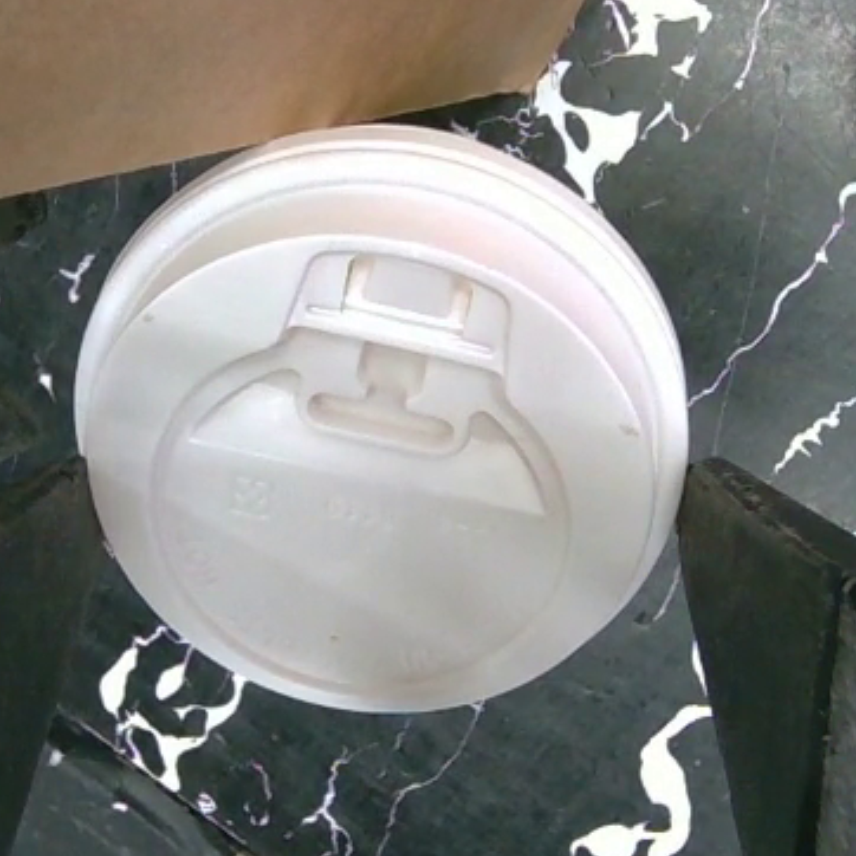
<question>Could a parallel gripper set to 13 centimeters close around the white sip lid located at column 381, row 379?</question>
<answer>yes</answer>
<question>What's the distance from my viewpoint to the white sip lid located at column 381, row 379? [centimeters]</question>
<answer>13.6</answer>
